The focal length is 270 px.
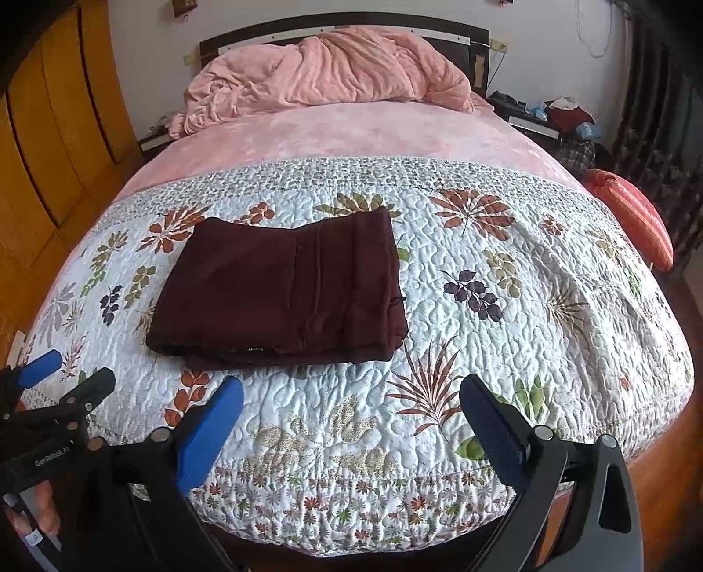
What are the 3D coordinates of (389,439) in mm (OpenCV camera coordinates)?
(38, 139, 241)

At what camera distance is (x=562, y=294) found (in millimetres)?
327

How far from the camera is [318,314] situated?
26.0 centimetres

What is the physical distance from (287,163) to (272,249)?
0.38 metres

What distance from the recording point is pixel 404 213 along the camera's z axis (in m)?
0.45

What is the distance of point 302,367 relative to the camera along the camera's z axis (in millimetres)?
295

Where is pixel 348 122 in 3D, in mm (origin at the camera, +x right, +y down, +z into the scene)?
(-9, -629, 806)

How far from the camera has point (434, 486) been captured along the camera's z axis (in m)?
0.20

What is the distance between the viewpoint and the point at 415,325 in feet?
1.04

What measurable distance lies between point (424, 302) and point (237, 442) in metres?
0.28

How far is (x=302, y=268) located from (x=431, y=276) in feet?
0.59

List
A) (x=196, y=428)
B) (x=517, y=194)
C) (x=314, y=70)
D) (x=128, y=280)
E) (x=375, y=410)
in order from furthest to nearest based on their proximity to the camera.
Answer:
(x=314, y=70)
(x=517, y=194)
(x=128, y=280)
(x=375, y=410)
(x=196, y=428)

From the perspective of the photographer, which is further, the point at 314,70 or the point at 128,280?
the point at 314,70

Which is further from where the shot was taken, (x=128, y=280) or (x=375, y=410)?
(x=128, y=280)

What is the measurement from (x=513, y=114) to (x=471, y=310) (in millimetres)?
1780

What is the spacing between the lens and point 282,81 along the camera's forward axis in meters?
0.88

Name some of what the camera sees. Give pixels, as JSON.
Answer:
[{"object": "orange cushion", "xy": [633, 216]}]

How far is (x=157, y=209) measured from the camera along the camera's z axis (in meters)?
0.52
